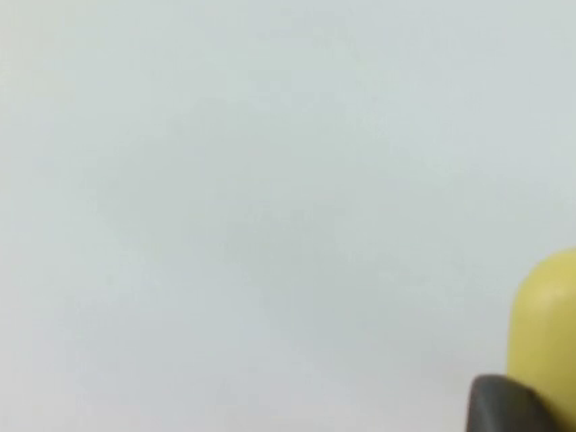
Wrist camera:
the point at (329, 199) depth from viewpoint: 29.7 cm.
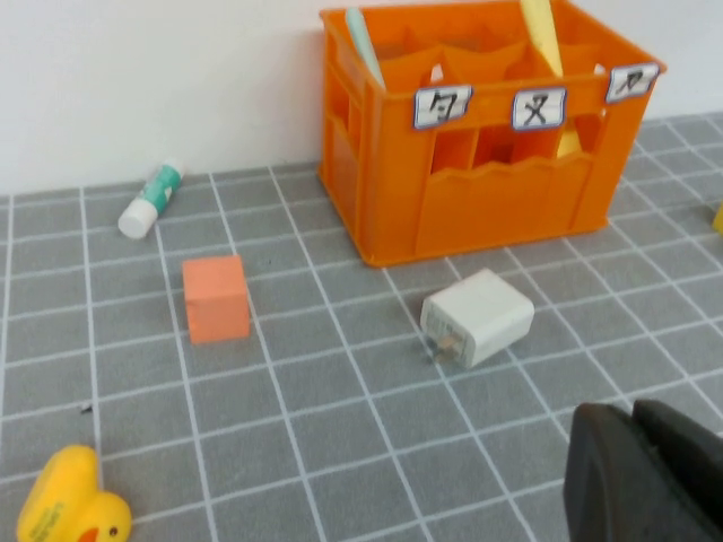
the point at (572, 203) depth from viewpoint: 52.5 cm.
